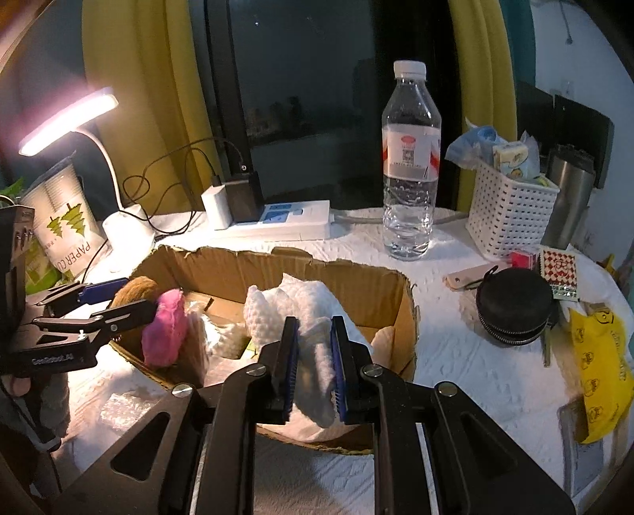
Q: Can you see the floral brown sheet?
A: nope
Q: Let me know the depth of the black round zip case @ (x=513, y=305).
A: It's 0.159 m away.
